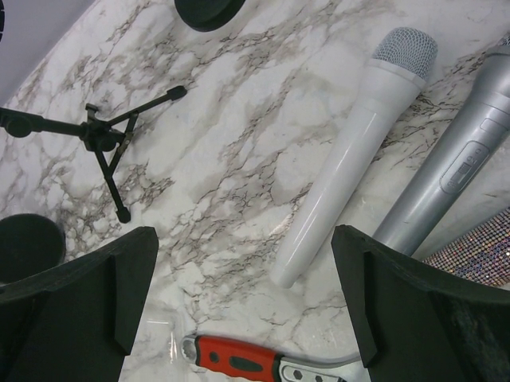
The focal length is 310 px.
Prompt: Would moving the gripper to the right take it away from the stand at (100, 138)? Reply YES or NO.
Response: YES.

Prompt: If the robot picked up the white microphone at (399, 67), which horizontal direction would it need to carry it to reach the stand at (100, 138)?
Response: left

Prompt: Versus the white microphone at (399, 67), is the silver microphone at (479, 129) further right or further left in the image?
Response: right

